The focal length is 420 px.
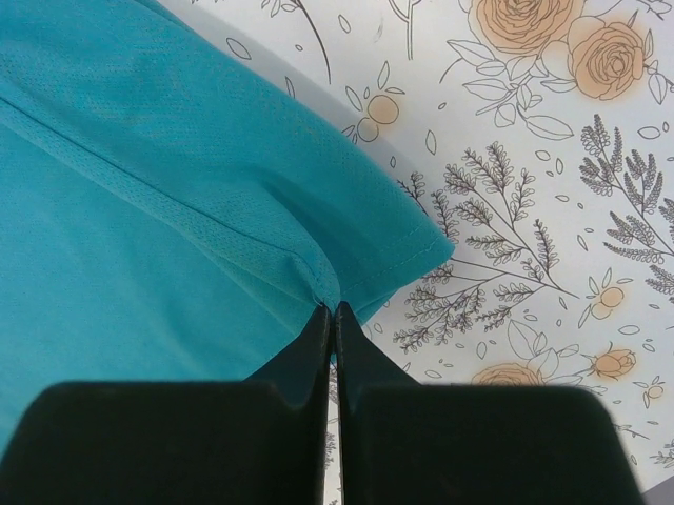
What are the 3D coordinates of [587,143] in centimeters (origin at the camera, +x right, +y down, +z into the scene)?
(10.3, -4.7, 17.0)

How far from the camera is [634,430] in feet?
0.726

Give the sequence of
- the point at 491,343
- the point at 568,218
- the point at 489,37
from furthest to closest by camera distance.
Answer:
the point at 491,343
the point at 568,218
the point at 489,37

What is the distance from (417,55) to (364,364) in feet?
0.420

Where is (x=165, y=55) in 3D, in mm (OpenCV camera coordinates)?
(-66, -77, 157)

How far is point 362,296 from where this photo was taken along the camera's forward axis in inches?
7.34

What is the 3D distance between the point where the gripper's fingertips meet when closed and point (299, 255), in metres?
0.029

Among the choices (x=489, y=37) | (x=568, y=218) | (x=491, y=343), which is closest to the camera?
(x=489, y=37)

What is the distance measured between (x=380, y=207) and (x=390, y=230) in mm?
11

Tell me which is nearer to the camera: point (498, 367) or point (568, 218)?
point (568, 218)

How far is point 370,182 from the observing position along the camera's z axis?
0.168 metres

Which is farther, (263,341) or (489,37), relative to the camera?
(263,341)

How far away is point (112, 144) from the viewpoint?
169 millimetres

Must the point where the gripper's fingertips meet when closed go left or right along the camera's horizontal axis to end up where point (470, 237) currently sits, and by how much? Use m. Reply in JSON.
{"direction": "right", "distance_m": 0.061}

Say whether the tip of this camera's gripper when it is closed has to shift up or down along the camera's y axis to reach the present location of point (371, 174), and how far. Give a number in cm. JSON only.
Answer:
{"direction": "up", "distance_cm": 5.3}

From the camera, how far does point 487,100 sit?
6.53 inches

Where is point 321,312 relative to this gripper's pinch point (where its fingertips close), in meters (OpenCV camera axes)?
(-0.004, -0.002, -0.019)

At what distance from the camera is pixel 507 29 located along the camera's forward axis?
15.6cm

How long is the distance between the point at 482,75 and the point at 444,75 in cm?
1.5

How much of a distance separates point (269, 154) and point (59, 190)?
0.102m

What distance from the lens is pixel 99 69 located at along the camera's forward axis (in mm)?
159

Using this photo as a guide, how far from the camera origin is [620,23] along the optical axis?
0.504ft

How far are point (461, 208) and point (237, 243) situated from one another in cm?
9.8

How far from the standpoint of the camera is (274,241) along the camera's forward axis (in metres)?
0.168

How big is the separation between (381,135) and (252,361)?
0.129 meters

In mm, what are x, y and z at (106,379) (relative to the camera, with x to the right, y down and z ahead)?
(-125, 66, 223)

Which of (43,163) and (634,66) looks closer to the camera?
(634,66)
